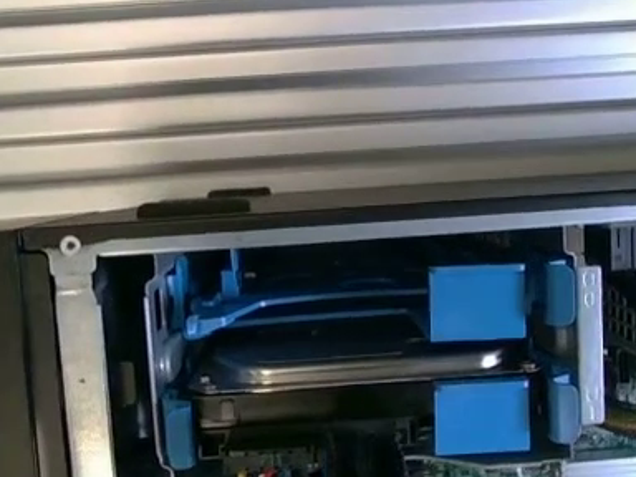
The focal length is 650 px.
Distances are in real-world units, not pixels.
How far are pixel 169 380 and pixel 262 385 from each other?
0.03 m

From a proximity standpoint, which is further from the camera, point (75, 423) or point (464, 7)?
point (464, 7)

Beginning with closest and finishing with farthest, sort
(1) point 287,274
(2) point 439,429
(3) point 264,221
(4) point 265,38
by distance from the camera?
(3) point 264,221, (2) point 439,429, (1) point 287,274, (4) point 265,38

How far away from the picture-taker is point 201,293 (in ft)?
0.68

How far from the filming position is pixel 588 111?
0.34 meters

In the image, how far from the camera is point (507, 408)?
0.594 feet

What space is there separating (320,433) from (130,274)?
0.07m

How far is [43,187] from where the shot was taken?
12.95 inches

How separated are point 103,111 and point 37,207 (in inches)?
2.36

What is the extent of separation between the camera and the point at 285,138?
0.33m

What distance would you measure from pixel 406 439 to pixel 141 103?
8.67 inches

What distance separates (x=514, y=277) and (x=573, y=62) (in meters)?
0.20

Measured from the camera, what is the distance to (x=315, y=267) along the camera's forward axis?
0.22m

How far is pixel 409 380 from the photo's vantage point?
7.24 inches

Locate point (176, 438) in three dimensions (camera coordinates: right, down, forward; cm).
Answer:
(-3.8, 5.3, 17.5)

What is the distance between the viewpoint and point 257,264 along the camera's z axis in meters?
0.22

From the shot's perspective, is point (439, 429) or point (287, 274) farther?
point (287, 274)

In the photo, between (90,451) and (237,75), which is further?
(237,75)

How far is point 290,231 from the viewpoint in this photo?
160 millimetres

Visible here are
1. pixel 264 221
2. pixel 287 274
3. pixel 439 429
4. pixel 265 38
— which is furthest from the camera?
pixel 265 38

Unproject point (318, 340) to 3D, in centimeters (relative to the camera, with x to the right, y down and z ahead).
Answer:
(0.0, 3.0, 19.7)

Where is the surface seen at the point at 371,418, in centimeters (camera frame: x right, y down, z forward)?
(1.5, 5.0, 18.5)

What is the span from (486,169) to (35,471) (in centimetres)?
25.3
